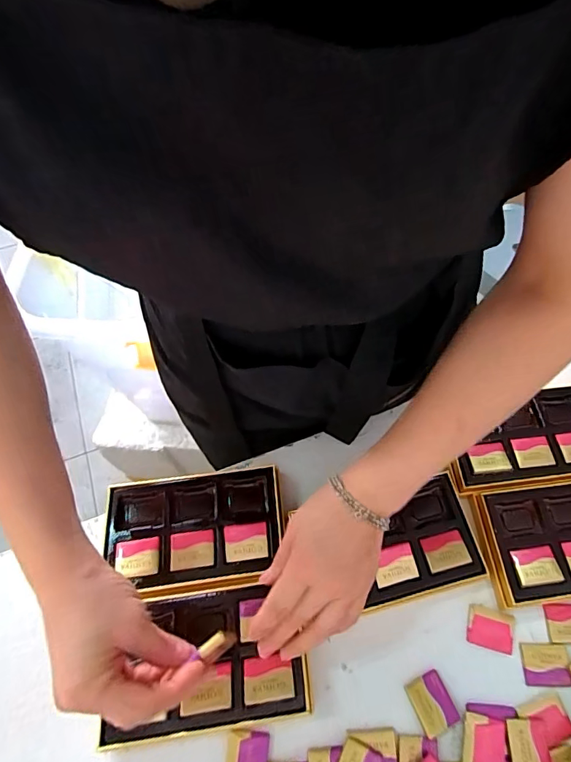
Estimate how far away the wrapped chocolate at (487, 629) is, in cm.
40.1
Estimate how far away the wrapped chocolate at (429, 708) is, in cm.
37.3
